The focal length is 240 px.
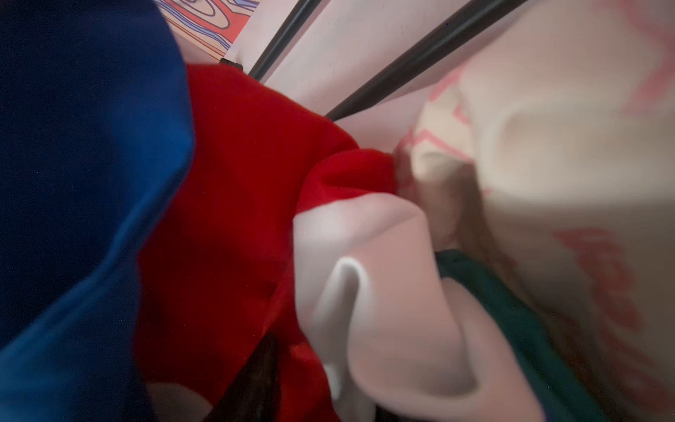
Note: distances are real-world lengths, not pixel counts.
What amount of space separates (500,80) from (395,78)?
15.8cm

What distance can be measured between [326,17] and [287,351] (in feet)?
1.149

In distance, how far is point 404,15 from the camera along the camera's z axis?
219mm

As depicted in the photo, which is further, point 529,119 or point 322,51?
point 322,51

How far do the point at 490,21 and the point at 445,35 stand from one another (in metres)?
0.025

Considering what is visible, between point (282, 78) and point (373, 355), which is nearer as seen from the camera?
point (373, 355)

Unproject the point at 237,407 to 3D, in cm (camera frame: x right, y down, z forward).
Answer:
(-2.3, 4.7, 6.1)

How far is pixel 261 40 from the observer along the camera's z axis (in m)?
0.441

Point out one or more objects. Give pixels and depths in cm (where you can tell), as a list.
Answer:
- teal jacket (511,329)
- pale pink jacket (547,146): 4.8 cm

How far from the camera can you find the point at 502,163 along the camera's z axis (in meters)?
0.054

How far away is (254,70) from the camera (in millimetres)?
378

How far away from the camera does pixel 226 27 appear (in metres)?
0.543

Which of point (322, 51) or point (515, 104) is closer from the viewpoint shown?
point (515, 104)

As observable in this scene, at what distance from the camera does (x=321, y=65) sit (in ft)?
0.995

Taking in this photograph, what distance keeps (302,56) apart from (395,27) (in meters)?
0.154

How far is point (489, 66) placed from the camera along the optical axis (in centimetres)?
5.2

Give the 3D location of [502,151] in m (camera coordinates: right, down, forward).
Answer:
(0.040, -0.013, 0.053)

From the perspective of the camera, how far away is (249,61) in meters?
0.475
